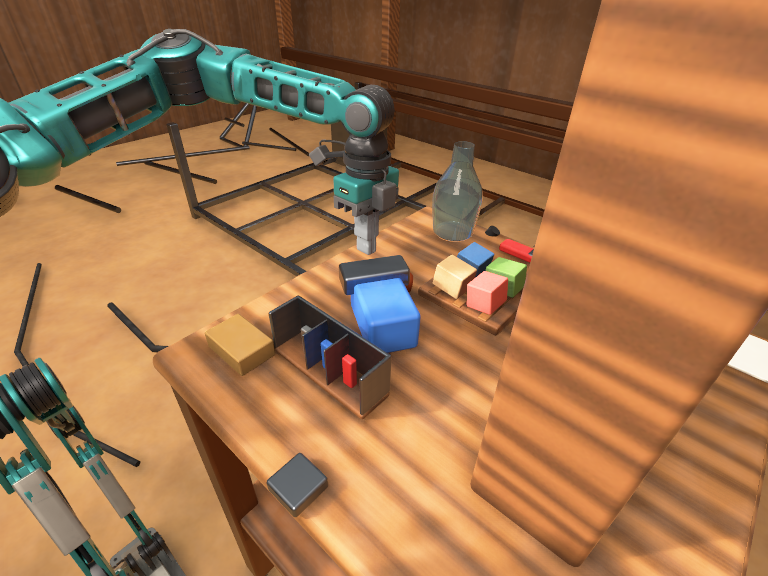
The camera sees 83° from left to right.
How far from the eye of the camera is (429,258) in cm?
87.0

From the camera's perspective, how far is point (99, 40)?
3174 mm

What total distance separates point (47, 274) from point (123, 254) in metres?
0.336

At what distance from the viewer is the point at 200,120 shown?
3.975 metres

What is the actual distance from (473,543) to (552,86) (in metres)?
3.075

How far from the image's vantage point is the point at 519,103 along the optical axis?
2.309 meters

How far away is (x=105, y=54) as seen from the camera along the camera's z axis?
323.5 cm

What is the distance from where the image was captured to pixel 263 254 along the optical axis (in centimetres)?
218.6

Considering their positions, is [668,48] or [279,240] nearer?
[668,48]

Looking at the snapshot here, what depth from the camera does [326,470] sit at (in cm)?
50.6

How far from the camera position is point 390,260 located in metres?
0.711

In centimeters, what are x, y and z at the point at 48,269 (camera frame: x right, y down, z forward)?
(-166.2, -9.2, 214.0)

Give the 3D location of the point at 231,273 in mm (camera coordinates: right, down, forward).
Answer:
(-757, -72, 2146)

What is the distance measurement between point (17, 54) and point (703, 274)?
4026 mm

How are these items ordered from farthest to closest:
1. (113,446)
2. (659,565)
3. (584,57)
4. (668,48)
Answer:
(584,57)
(113,446)
(659,565)
(668,48)

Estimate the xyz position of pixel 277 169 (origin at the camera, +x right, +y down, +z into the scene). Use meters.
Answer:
(-0.791, -0.880, 3.207)

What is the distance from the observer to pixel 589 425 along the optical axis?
1.100 ft

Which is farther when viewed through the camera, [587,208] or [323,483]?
[323,483]

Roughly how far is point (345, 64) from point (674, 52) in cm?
315.8

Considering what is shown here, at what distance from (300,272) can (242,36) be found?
10.068 feet

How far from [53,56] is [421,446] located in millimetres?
3874

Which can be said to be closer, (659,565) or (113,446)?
(659,565)

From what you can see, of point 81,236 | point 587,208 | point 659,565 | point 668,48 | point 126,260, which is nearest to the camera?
point 668,48
